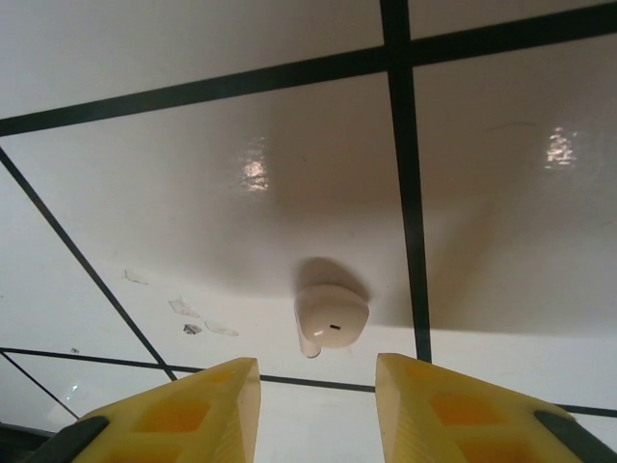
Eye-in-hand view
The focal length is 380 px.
**Question:** Estimate the earbud's position minus the fingertip point, component-wise along the camera axes x right, y down, z forward, in cm.
**Answer:** (0.3, -1.6, -0.2)

**Question:** What would the camera-frame (x right, y down, z forward) coordinates of the tile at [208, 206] be, in cm, if you shifted the origin to the gripper's fingertips?
**Answer:** (-2.6, -4.1, -0.3)

